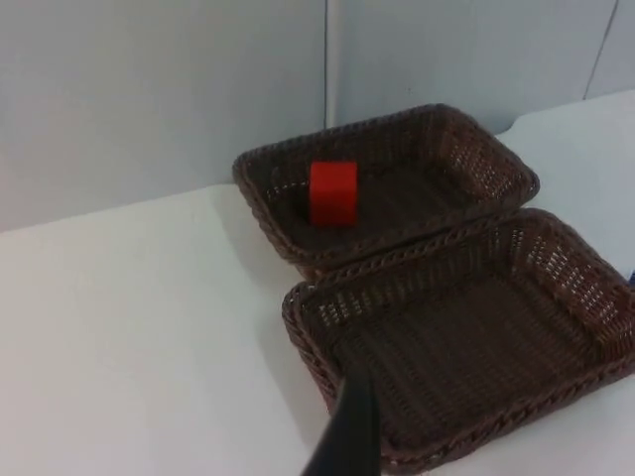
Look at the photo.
**Question:** Of the two, the spot at pixel x=481, y=225 and the spot at pixel x=430, y=155, which is closest to the camera?
**Answer:** the spot at pixel x=481, y=225

**Question:** how far away is the spot at pixel x=499, y=353 from the spot at pixel x=399, y=17
Report lengths in centimeters.
**Answer:** 38.1cm

**Question:** How far into the scene is the spot at pixel x=499, y=353, counting from the camera? Report lengths in centimeters.
**Answer:** 54.7cm

**Question:** Identify the one closer to the camera: the spot at pixel x=57, y=68 or the spot at pixel x=399, y=17.
**Answer:** the spot at pixel x=57, y=68

